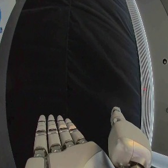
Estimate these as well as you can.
Input: Depth reading at point (81,58)? Give it in millimetres.
Output: 701 mm
Input: how far away is point (26,125) from the camera in this shot
Give it in millimetres.
Output: 426 mm
Input: Report the point-to-point distance between point (73,84) and point (65,25). Give it in millimetres.
Output: 443 mm
Input: Report the depth value at point (118,83). Give it in millimetres.
Output: 888 mm
Input: How far off is point (50,97) from whoever took this picture? Give it in millimetres.
Output: 541 mm
